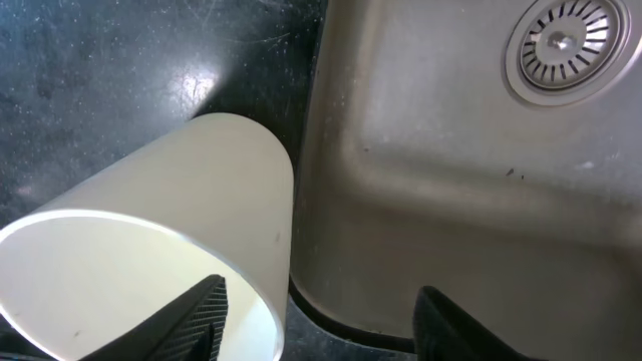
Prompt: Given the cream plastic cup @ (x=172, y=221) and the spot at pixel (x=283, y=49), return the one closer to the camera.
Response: The cream plastic cup @ (x=172, y=221).

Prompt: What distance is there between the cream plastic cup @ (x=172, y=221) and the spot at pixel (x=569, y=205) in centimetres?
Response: About 44 cm.

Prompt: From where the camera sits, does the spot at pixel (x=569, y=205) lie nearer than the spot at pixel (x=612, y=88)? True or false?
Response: False.

